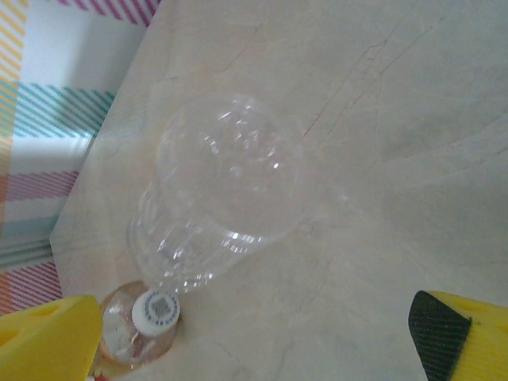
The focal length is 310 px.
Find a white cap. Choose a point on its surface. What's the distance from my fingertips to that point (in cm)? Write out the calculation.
Where the fingertips would meet: pixel (255, 309), depth ≈ 9.3 cm
White cap: pixel (155, 309), depth ≈ 21.3 cm
Ahead = object depth - fingertip depth = 21.3 - 9.3 = 12.0 cm
Right of the fingertips ≈ -6.6 cm
Down from the fingertips ≈ 4.6 cm
Distance = sqrt(ahead^2 + right^2 + down^2) = sqrt(12.0^2 + (-6.6)^2 + 4.6^2) = 14.4 cm
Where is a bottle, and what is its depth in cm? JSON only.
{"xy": [140, 313], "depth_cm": 21.2}
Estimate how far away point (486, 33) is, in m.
0.099
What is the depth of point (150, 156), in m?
0.272
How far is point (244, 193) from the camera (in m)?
0.190
